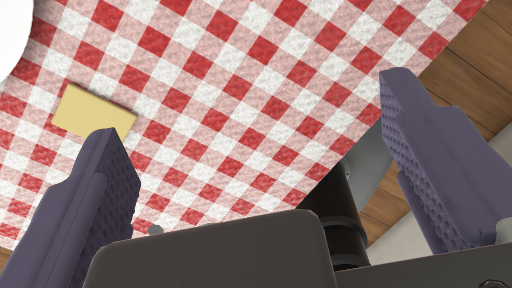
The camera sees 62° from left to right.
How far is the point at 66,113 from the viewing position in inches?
18.65

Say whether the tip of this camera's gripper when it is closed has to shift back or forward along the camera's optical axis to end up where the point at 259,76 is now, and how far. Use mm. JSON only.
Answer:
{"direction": "forward", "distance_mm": 306}

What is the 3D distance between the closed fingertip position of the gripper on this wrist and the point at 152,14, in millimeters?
307

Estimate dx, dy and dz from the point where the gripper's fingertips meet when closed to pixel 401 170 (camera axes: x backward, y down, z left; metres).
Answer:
(0.021, 0.013, -0.048)

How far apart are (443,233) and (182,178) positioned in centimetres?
45.6

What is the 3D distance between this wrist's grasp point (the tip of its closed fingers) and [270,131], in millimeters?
349

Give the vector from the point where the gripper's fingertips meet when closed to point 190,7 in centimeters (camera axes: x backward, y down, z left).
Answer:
(-26.0, -12.9, 6.2)

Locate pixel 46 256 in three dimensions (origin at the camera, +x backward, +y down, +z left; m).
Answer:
(-0.106, 0.028, 0.052)

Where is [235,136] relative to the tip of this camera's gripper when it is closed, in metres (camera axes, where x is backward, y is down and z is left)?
(-0.350, -0.004, 0.023)

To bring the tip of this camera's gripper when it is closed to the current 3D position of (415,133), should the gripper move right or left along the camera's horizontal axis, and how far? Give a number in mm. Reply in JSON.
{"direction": "right", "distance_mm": 45}

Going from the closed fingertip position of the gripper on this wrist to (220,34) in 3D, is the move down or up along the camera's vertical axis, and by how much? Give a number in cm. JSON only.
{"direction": "up", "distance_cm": 10.7}

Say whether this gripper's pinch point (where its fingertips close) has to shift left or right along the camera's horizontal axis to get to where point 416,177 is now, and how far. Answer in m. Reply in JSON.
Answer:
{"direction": "right", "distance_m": 0.048}

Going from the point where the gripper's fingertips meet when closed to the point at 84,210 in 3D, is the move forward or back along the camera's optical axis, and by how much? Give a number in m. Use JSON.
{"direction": "back", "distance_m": 0.039}

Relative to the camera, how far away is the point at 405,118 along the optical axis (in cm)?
12.1

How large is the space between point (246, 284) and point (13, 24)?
437 mm

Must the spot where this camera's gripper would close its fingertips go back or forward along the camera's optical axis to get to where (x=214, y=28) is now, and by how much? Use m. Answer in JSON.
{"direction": "forward", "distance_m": 0.273}

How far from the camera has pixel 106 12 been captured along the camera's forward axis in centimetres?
41.8

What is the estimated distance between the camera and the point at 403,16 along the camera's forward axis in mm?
433

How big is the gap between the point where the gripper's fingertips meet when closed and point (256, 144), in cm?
35.8

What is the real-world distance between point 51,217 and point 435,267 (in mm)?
97
